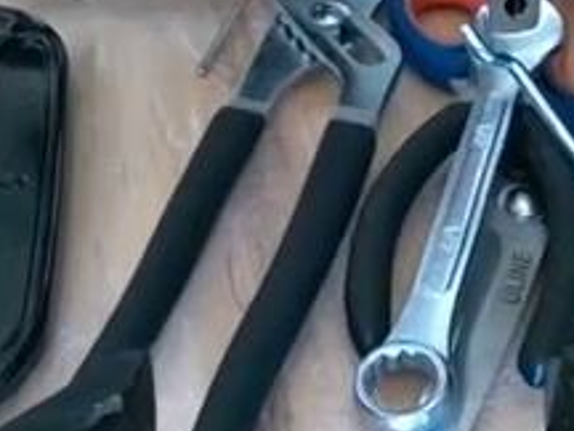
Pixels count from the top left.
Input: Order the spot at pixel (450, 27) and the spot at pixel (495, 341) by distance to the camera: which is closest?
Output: the spot at pixel (495, 341)
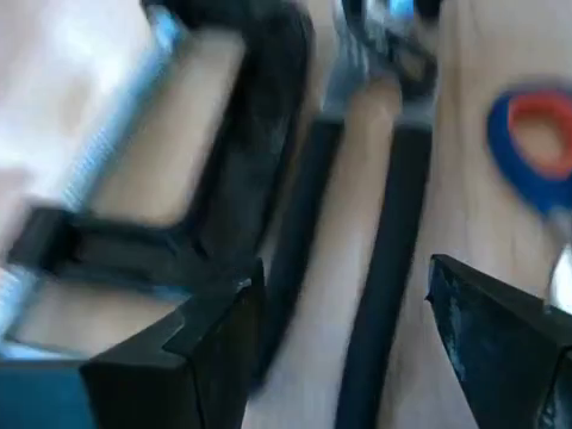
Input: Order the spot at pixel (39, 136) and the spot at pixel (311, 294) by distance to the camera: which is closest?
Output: the spot at pixel (311, 294)
